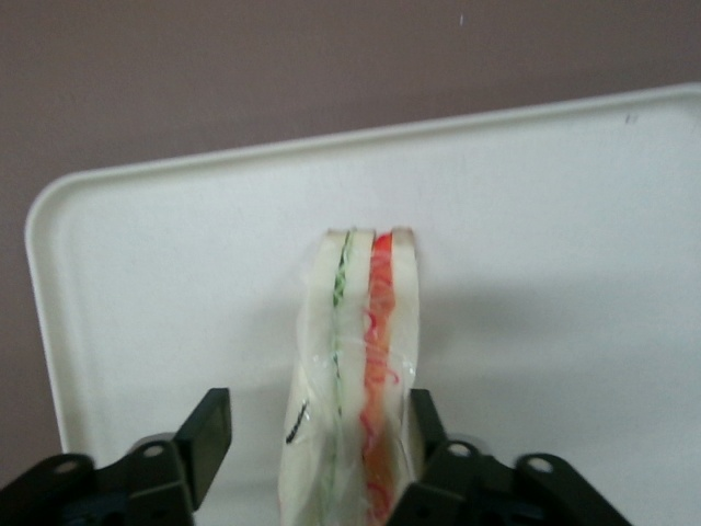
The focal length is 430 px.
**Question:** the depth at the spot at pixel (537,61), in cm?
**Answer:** Estimated at 22.7 cm.

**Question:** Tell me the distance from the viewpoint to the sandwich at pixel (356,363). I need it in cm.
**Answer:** About 17.7 cm.

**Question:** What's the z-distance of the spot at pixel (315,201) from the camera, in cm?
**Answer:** Somewhere near 22.9 cm.

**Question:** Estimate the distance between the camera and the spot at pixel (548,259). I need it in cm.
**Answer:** 23.0 cm or so.

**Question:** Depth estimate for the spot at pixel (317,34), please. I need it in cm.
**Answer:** 22.6 cm, roughly.

